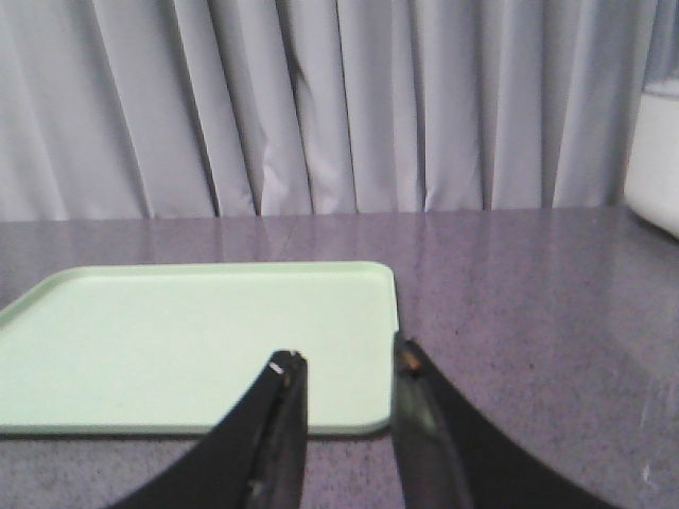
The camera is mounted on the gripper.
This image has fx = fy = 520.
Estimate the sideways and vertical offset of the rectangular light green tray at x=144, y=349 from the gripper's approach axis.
16.7 centimetres left, 16.9 centimetres down.
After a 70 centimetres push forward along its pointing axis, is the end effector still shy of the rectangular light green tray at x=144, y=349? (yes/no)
No.
